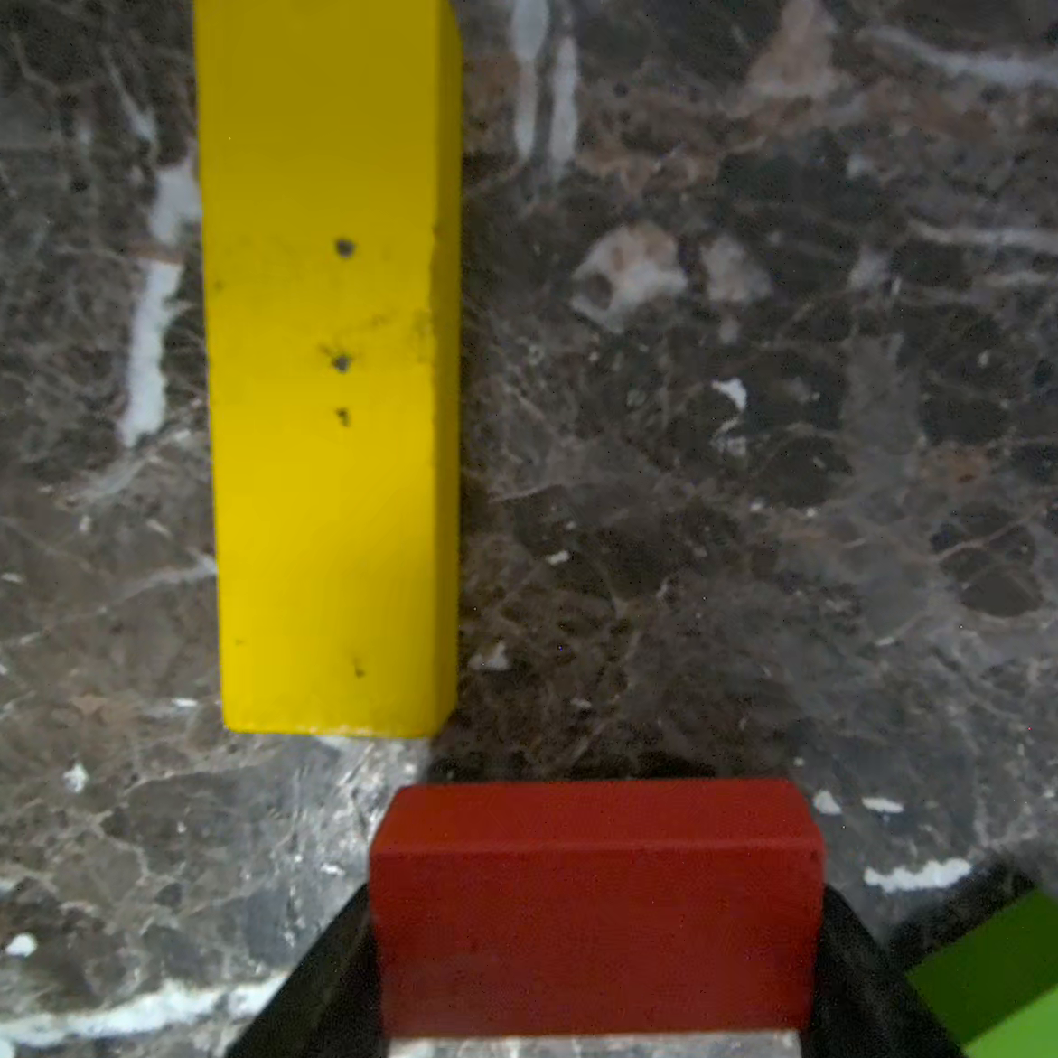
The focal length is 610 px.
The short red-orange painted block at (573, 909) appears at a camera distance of 7.9 centimetres.
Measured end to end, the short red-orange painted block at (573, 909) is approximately 5.9 centimetres.
